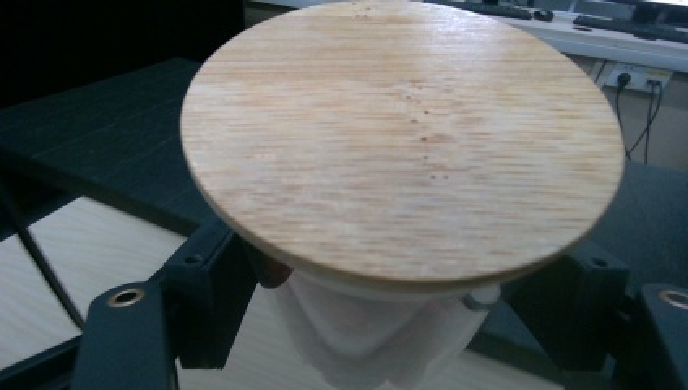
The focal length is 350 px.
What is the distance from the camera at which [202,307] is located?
7.9cm

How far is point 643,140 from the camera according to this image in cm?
136.5

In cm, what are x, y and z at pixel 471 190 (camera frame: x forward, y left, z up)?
(6.2, -2.3, 0.1)

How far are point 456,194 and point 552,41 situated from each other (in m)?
1.548

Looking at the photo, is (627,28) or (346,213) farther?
(627,28)

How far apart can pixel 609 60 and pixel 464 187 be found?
1.622 meters

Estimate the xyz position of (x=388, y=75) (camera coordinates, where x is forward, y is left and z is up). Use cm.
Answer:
(7.9, -1.0, 2.7)

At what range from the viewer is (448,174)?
65mm

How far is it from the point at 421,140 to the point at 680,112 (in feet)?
5.748

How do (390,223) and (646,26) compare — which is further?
(646,26)

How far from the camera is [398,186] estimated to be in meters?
0.063

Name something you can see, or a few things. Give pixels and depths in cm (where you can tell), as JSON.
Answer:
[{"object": "round wooden lid", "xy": [406, 138], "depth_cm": 6.9}, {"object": "white cup", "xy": [365, 337]}]

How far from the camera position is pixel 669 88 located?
126.6 cm

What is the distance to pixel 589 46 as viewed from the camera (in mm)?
1268

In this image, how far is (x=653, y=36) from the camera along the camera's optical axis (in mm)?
1343

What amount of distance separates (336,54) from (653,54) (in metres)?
1.644

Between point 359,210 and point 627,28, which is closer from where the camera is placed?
point 359,210

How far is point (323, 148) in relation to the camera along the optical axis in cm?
6.7
